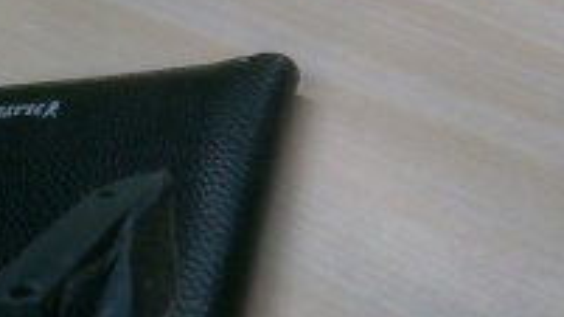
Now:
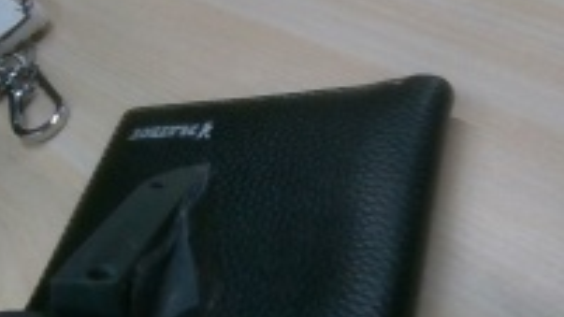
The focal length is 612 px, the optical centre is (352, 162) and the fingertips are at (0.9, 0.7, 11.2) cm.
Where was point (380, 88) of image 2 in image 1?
[226, 65]
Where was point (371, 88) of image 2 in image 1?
[218, 65]
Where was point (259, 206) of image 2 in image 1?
[101, 180]
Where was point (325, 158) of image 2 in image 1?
[168, 133]
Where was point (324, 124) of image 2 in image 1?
[169, 101]
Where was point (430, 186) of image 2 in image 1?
[269, 157]
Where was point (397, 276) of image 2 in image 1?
[230, 242]
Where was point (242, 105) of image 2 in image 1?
[91, 84]
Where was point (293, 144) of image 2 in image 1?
[138, 120]
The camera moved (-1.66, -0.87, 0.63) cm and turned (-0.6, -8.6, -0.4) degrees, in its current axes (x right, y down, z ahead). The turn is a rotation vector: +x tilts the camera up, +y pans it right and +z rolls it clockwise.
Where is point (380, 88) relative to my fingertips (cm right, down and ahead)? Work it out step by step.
Same point in image 1: (226, 65)
Lens distortion: small
With the camera's turn undone = (226, 65) rotated by (0.6, 8.6, 0.4) degrees = (320, 60)
Disparity in x = 320 - 380 = -60 px
Pixels from centre = 320 - 352 = -32 px
Depth = (focal length * move right - pixels from centre * move ahead) / disparity = (612 * (-1.66) - (-32) * 0.63) / (-60) = (-1015.92 - (-20.16)) / (-60) = -995.76 / (-60) = 16.6 cm
Right of the camera = (x - centre x) * depth / focal length = (380 - 352) * 16.6 / 612 = 0.8 cm
Down from the camera = (y - centre y) * depth / focal length = (88 - 162) * 16.6 / 612 = -2.0 cm
From the fingertips = (right, down, depth) - fingertips = (0.8, -2.0, 16.6) - (0.9, 0.7, 11.2) = (-0.1, -2.7, 5.4) cm
Is that point where the fingertips would close? no
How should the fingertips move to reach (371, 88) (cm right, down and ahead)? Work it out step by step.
Same point in image 1: (218, 65)
Lens distortion: small
With the camera's turn undone = (218, 65) rotated by (0.6, 8.6, 0.4) degrees = (312, 60)
Disparity in x = 312 - 371 = -59 px
Pixels from centre = 312 - 352 = -40 px
Depth = (focal length * move right - pixels from centre * move ahead) / disparity = (612 * (-1.66) - (-40) * 0.63) / (-59) = (-1015.92 - (-25.2)) / (-59) = -990.72 / (-59) = 16.8 cm
Right of the camera = (x - centre x) * depth / focal length = (371 - 352) * 16.8 / 612 = 0.5 cm
Down from the camera = (y - centre y) * depth / focal length = (88 - 162) * 16.8 / 612 = -2.0 cm
From the fingertips = (right, down, depth) - fingertips = (0.5, -2.0, 16.8) - (0.9, 0.7, 11.2) = (-0.4, -2.7, 5.6) cm
Is that point where the fingertips would close? no
